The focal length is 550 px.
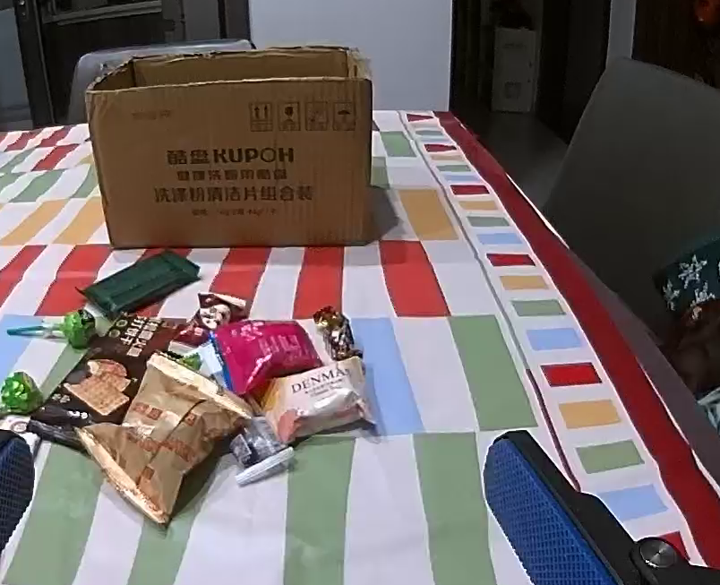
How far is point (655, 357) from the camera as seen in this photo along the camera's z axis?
0.363m

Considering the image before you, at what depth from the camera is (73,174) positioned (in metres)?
0.619

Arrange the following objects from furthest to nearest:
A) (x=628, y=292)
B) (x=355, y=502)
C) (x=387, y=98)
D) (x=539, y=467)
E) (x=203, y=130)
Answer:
(x=387, y=98) > (x=628, y=292) > (x=203, y=130) > (x=355, y=502) > (x=539, y=467)

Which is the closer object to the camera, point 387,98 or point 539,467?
point 539,467

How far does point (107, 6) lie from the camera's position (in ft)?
10.201

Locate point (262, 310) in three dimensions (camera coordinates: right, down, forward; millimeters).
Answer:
(-70, 13, 396)

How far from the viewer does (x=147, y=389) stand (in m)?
0.266

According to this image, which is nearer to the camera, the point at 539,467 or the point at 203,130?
the point at 539,467

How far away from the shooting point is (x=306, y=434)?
30.0 cm

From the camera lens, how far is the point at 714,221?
2.112ft

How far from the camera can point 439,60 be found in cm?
152.9

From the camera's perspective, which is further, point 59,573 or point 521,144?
point 521,144

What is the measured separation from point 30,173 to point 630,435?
731mm

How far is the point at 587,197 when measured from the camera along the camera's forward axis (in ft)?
2.911

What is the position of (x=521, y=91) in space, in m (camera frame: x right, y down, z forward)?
(1.145, -1.334, 3.497)

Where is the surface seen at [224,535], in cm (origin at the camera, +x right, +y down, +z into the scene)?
(-6.1, 11.7, 24.0)

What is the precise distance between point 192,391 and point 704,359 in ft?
1.807

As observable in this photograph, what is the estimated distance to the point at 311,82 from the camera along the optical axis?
0.391 metres

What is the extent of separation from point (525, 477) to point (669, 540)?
218mm

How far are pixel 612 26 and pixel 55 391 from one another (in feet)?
9.545

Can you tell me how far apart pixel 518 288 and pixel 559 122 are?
324.7 cm

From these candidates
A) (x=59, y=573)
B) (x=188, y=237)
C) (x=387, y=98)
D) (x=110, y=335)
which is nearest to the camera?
(x=59, y=573)

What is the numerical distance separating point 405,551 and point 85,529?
15.5 centimetres
